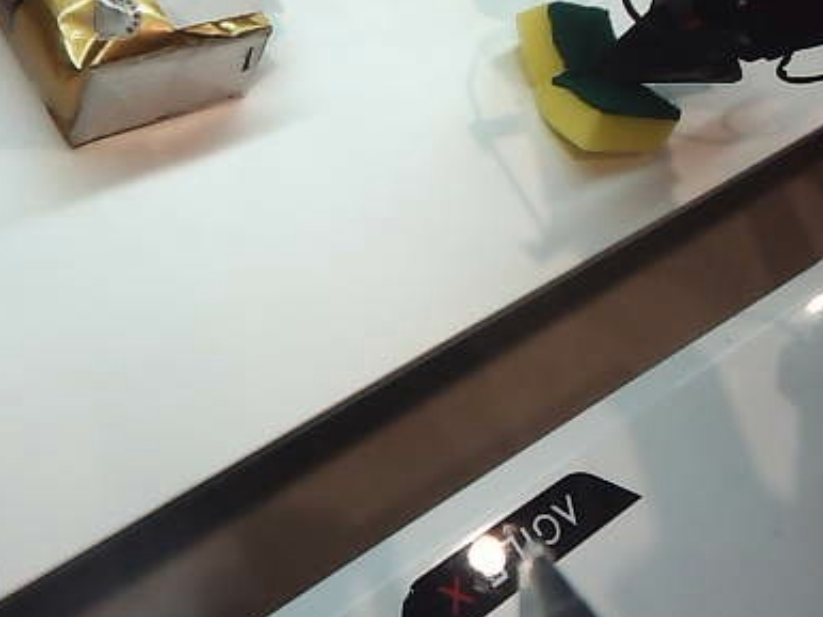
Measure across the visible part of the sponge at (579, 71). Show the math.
Real span ≈ 10.4 cm
Edge pixels: (533, 8), (638, 151)
Span in the image = √((638 − 533)² + (151 − 8)²) = 177 px
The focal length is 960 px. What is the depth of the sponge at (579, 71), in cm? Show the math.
Distance = focal length × real span / span in the image = 960 × 10.4 / 177 = 56.4 cm
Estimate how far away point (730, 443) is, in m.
0.500
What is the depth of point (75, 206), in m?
0.441
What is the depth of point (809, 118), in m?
0.662
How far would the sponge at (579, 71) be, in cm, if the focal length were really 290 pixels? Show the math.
Distance = focal length × real span / span in the image = 290 × 10.4 / 177 = 17.0 cm
